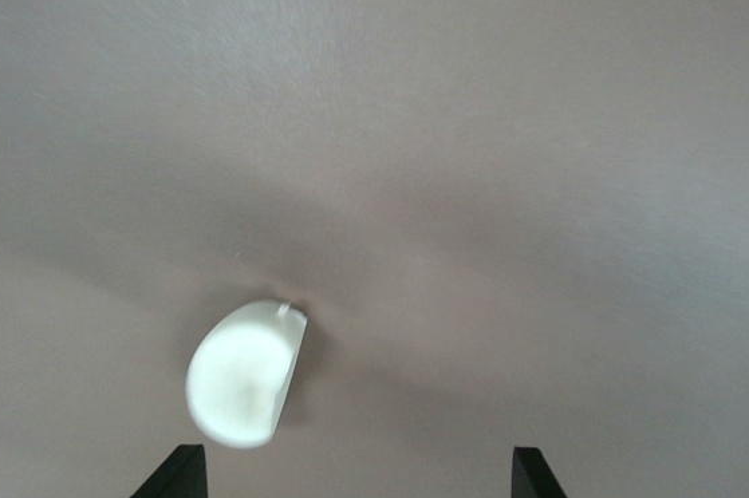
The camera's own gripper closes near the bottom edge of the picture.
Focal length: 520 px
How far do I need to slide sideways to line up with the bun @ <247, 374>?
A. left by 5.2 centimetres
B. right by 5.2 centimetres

A

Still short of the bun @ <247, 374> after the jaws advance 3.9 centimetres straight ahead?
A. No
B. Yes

B

